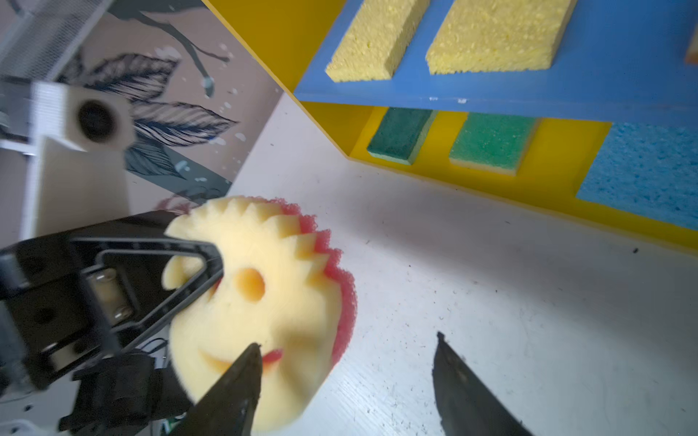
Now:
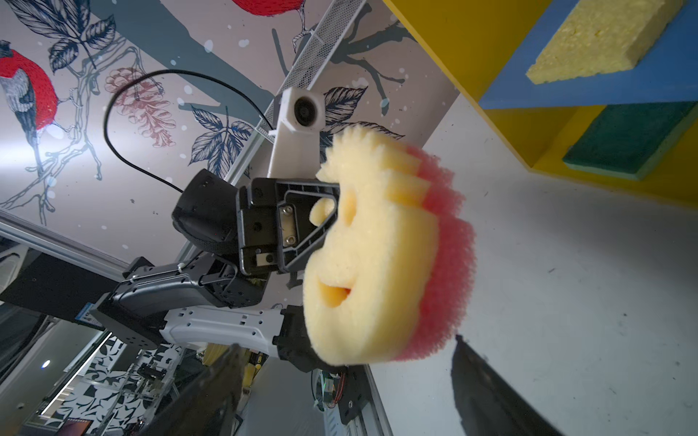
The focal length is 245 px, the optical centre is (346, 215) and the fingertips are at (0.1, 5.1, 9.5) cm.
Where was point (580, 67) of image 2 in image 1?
[360, 71]
